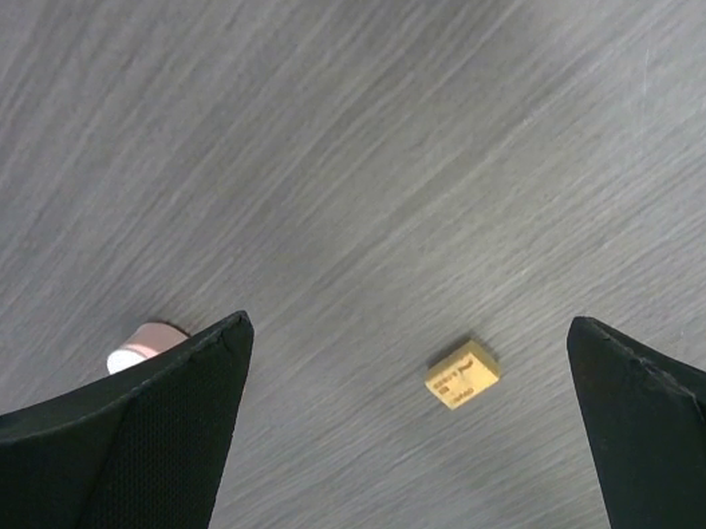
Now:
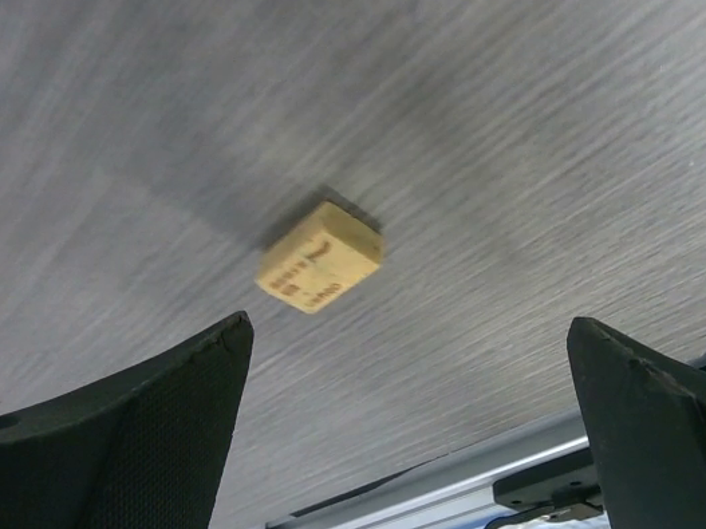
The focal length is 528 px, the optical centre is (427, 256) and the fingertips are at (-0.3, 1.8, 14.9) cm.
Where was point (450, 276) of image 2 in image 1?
[538, 396]
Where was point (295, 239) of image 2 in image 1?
[451, 359]
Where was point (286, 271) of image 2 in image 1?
[444, 377]
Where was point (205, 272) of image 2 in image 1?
[391, 378]
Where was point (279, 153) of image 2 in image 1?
[450, 309]
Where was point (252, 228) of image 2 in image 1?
[426, 352]
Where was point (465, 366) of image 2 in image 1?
[545, 473]
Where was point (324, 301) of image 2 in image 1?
[462, 401]
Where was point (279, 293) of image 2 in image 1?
[437, 392]
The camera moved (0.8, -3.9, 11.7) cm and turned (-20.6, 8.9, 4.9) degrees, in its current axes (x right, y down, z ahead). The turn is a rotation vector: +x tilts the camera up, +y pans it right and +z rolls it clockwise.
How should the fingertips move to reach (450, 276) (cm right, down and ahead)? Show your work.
In image 1: (538, 396)
Lens distortion: small
With the camera's turn undone = (538, 396) rotated by (20.6, -8.9, -4.9) degrees = (455, 196)
Disparity in y = 196 - 276 = -80 px
Pixels from centre = 196 - 256 = -60 px
Depth = (focal length * move down - pixels from centre * move ahead) / disparity = (528 * (-3.9) - (-60) * 11.7) / (-80) = (-2059.2 - (-702)) / (-80) = -1357.2 / (-80) = 17.0 cm
Right of the camera = (x - centre x) * depth / focal length = (450 - 427) * 17.0 / 528 = 0.7 cm
Down from the camera = (y - centre y) * depth / focal length = (276 - 256) * 17.0 / 528 = 0.6 cm
Offset = (right, down, depth) - fingertips = (0.7, 0.6, 17.0) - (-0.3, 1.8, 14.9) = (1.0, -1.2, 2.1) cm
Between the fingers? no
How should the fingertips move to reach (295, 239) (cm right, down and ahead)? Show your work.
In image 1: (451, 359)
Lens distortion: small
With the camera's turn undone = (451, 359) rotated by (20.6, -8.9, -4.9) degrees = (369, 168)
Disparity in x = 369 - 295 = 74 px
Pixels from centre = 369 - 427 = -58 px
Depth = (focal length * move right - pixels from centre * move ahead) / disparity = (528 * 0.8 - (-58) * 11.7) / 74 = (422.4 - (-678.6)) / 74 = 1101 / 74 = 14.9 cm
Right of the camera = (x - centre x) * depth / focal length = (295 - 427) * 14.9 / 528 = -3.7 cm
Down from the camera = (y - centre y) * depth / focal length = (239 - 256) * 14.9 / 528 = -0.5 cm
Offset = (right, down, depth) - fingertips = (-3.7, -0.5, 14.9) - (-0.3, 1.8, 14.9) = (-3.4, -2.3, 0.0) cm
Between the fingers? no
